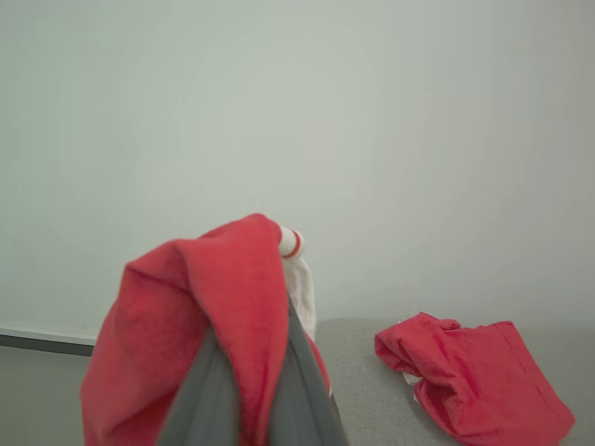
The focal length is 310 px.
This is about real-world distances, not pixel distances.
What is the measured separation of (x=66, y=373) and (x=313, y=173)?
0.84 metres

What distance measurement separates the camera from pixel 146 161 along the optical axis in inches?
26.15

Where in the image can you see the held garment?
(199,310)

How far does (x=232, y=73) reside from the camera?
2.083 ft

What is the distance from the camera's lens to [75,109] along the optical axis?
62.8 centimetres

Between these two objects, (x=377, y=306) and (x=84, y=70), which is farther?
(x=377, y=306)

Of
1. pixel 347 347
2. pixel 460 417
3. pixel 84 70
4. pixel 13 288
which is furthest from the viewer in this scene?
pixel 13 288

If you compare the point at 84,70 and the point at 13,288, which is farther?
the point at 13,288

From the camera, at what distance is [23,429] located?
54.7 centimetres

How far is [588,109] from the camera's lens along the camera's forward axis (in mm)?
687

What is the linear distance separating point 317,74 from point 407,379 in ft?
1.88

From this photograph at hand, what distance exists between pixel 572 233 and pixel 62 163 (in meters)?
1.21

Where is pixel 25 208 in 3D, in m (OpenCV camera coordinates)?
(-0.672, -0.040, 0.667)

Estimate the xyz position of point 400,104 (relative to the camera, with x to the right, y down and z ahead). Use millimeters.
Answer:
(209, -243, 669)

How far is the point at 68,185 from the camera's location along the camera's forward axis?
26.10 inches

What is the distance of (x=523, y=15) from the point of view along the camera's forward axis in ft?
2.09

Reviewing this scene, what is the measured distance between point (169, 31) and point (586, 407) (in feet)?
2.89

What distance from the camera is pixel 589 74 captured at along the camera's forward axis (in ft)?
2.20
